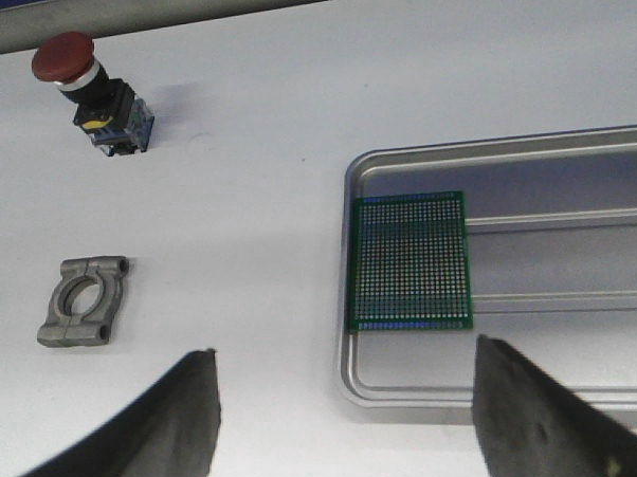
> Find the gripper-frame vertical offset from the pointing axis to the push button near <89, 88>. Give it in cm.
Shift 4.6 centimetres up.
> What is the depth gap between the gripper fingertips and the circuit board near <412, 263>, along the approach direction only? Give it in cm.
About 15.2 centimetres.
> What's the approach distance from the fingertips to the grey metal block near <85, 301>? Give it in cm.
17.3 centimetres forward.
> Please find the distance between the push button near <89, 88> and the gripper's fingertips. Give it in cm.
Approximately 27.8 centimetres.
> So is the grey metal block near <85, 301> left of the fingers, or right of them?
My answer: left.
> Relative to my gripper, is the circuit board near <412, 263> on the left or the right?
The answer is right.
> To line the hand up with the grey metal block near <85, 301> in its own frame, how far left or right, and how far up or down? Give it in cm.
It's 14.9 centimetres left and 6.9 centimetres down.
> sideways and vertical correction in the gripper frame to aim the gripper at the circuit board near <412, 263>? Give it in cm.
Shift 3.6 centimetres right and 3.5 centimetres down.
